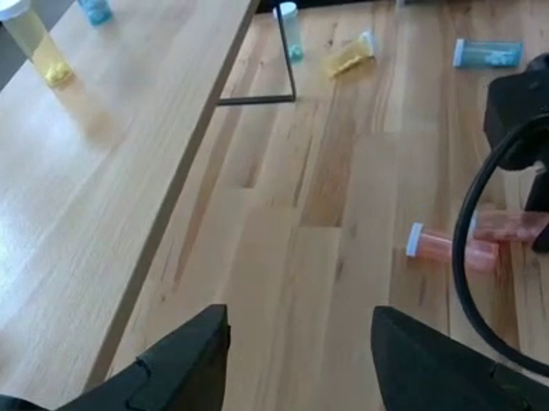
Relative to the end effector, the pink bottle at (427, 241) falls on the right.
Relative to the end effector, the yellow-filled bottle at (47, 66) falls on the left.
In this camera frame, the fingers aim at the yellow-filled bottle at (47, 66) once they move up.
Depth-wise, along the approach, the yellow-filled bottle at (47, 66) lies in front of the fingers by 26.9cm.
